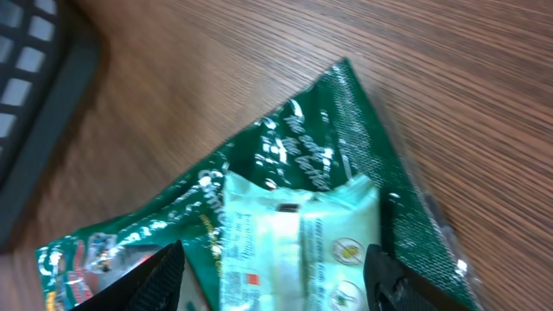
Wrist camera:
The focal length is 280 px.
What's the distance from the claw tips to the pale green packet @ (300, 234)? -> About 2 cm.
